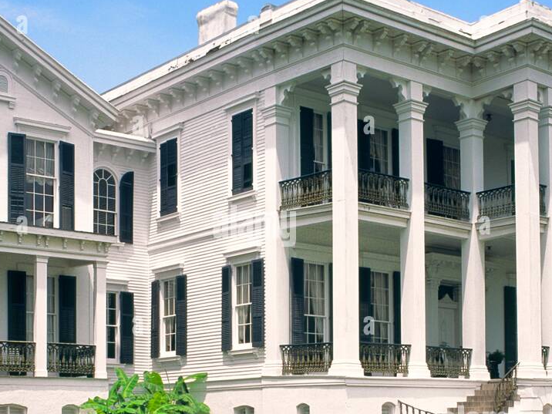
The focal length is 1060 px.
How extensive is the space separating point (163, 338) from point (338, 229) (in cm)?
875

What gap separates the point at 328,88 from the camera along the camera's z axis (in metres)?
28.5

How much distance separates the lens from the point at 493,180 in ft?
119

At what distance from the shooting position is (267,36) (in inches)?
1173

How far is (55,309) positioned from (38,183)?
375cm

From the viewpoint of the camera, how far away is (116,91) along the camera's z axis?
37716mm

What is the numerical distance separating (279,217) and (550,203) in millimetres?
8145

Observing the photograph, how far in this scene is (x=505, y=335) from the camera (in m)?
35.9

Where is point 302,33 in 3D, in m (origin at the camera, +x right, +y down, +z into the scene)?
(0.72, -4.68, 29.02)

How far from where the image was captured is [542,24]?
99.5 feet

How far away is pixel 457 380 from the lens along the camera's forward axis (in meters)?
29.8

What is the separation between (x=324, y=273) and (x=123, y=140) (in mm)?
8135

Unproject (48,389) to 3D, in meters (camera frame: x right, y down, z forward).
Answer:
(-6.15, 4.92, 28.32)

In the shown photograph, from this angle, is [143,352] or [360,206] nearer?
[360,206]

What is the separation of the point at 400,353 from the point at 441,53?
28.4 feet

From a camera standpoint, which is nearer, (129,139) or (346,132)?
(346,132)

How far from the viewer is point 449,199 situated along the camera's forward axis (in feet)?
104

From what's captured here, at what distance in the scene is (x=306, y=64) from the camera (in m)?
29.4

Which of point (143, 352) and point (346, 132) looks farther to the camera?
point (143, 352)

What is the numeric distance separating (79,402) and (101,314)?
8.56 feet

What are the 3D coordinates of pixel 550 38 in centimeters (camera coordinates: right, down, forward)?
(783, -480, 3074)
